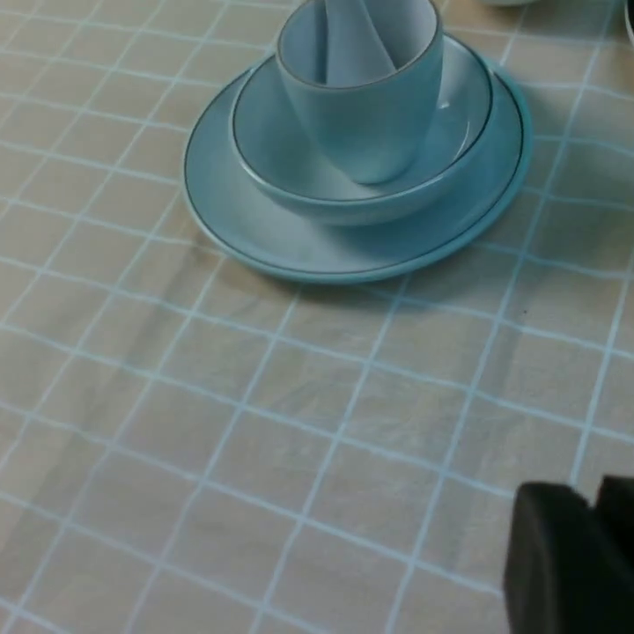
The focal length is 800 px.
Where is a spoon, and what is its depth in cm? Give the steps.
Pixel: (361, 64)
Edge pixels: (327, 43), (382, 42)
Size in pixels = √((382 − 327)² + (43 − 42)²) = 55 px
True size ≈ 2.6 cm
Depth = focal length × true size / size in pixels = 800 × 2.6 / 55 = 37.8 cm
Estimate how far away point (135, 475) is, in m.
0.357
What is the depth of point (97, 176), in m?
0.468
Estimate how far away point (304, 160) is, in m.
0.424
